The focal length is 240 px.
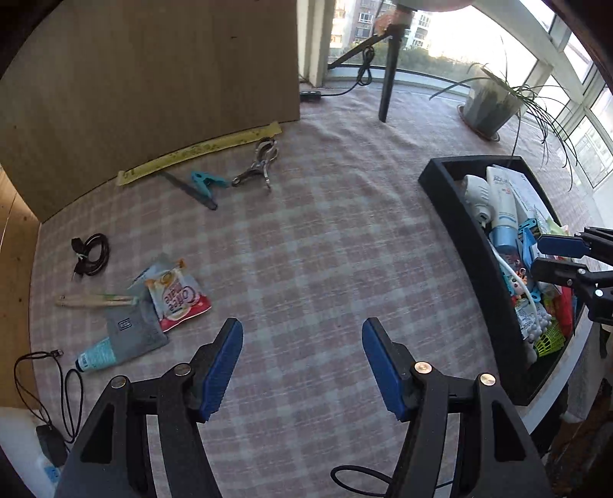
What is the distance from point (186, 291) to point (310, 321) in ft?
0.435

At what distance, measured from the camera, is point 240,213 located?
0.861 ft

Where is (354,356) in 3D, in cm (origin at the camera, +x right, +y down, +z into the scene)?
(4.8, 9.2, 20.5)

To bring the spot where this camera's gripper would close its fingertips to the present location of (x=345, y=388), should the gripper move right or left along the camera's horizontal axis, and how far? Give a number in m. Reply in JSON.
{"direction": "right", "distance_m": 0.039}

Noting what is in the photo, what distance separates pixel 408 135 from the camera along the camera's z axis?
0.332m

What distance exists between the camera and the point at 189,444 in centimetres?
4.1

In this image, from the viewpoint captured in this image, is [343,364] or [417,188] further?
[417,188]

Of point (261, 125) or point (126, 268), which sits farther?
point (261, 125)

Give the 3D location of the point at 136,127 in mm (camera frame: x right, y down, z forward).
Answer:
(-225, -176, 223)

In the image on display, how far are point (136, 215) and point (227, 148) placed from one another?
0.527ft

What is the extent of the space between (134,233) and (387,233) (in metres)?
0.321

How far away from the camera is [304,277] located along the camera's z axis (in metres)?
0.234

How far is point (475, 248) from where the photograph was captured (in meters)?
0.225

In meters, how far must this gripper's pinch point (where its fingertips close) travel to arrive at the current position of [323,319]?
0.093

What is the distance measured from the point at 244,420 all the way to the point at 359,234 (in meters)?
0.225

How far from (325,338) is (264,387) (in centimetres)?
7.5

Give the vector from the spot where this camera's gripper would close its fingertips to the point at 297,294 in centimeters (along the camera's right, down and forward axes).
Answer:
(-0.5, 0.1, 9.7)

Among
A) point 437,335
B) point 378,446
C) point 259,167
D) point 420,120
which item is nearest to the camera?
point 378,446

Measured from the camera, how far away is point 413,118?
354 mm

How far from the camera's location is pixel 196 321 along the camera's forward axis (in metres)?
0.219

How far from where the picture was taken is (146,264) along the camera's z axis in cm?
24.3

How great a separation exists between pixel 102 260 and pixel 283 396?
27.9cm

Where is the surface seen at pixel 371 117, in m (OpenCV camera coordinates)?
(0.116, -0.239, 0.339)

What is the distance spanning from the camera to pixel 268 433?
0.177 m

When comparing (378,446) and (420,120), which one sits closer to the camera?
(378,446)

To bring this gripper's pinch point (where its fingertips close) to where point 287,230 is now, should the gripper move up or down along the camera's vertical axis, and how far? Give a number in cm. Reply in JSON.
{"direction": "up", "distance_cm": 6.4}

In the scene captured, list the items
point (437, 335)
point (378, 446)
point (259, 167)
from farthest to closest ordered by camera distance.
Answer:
point (259, 167) > point (437, 335) > point (378, 446)
